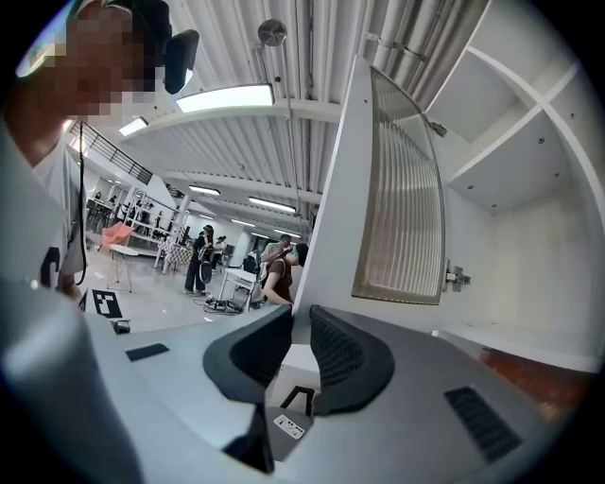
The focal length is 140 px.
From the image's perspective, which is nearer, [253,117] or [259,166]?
[253,117]

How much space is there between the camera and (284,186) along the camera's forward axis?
3.197m

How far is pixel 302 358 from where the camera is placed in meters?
0.761

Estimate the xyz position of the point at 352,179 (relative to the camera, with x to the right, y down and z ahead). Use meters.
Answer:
(0.050, -0.059, 0.132)

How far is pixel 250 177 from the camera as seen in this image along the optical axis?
3132 millimetres

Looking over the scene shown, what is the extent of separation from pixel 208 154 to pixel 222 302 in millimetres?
3072

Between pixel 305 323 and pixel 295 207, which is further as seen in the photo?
pixel 295 207

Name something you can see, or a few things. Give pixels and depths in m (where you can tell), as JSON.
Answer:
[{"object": "hinge", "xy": [457, 276]}, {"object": "cabinet door", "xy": [333, 190], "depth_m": 0.124}]

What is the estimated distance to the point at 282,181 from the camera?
3010 mm

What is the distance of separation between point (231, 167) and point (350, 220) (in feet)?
11.675

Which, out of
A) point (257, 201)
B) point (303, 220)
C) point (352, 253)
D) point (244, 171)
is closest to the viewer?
point (352, 253)

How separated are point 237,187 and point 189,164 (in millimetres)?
1493

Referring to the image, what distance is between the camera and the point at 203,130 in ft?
5.854

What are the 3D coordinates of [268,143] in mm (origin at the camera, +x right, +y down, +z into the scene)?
(-518, -1484, 1958)

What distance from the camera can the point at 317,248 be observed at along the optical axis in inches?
4.53

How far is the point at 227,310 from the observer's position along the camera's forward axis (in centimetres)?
244.0

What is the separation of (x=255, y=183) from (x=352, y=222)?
3572 millimetres

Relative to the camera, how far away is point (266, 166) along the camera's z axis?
102.51 inches
